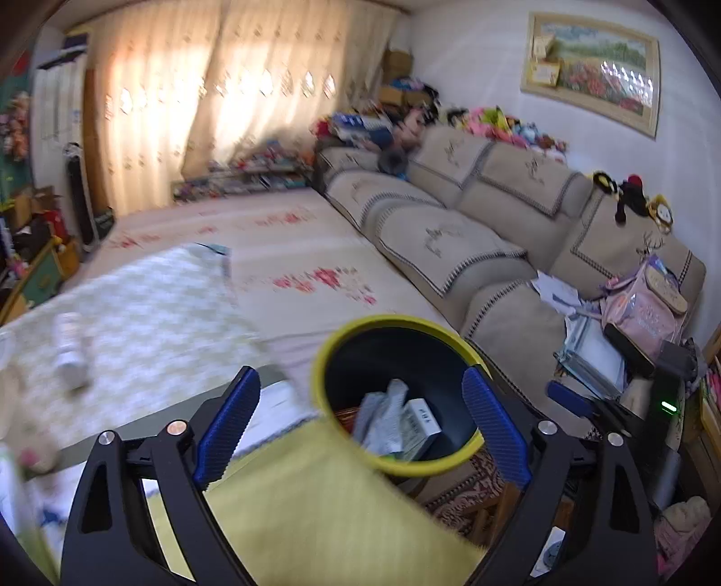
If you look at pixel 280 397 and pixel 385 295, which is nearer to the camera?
pixel 280 397

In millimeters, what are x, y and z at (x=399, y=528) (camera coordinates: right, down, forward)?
(32, 174, 153)

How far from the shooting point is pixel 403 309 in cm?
118.5

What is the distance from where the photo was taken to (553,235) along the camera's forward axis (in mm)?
1117

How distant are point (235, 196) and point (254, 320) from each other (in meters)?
1.525

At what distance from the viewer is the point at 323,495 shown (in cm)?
17.0

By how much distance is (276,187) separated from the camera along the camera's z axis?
222.8cm

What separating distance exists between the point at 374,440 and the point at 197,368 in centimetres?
30.3

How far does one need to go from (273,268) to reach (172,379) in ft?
3.728

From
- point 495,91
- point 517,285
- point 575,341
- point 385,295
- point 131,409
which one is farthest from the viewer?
point 495,91

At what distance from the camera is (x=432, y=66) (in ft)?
6.114

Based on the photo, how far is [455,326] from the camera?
1.088 metres

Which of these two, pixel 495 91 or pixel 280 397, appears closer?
pixel 280 397

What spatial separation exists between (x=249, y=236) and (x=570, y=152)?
2.036 metres

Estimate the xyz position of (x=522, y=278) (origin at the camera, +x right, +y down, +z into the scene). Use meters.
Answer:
(0.691, -0.077, 1.022)

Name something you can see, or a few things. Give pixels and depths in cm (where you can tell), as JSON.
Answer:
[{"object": "small white box", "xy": [422, 417], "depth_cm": 41.8}, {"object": "patterned cloth", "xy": [135, 307], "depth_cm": 27.1}, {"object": "pink bag", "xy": [645, 307]}]

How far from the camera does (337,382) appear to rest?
37.4 centimetres

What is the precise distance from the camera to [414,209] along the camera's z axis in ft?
4.563
